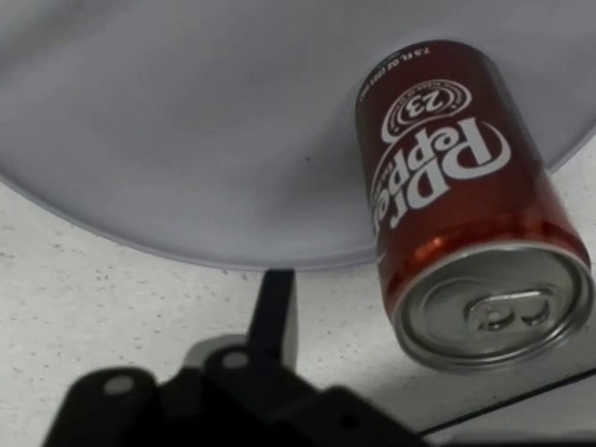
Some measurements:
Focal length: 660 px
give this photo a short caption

dr pepper can on a round grey plate

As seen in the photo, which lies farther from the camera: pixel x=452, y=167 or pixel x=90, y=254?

Pixel x=90, y=254.

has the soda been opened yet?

no, the tab is down and the top still looks sealed.

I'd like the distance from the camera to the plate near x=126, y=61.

9.4 inches.

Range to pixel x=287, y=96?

9.7 inches.

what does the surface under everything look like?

off-white with small dark speckles

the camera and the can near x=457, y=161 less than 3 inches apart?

No.

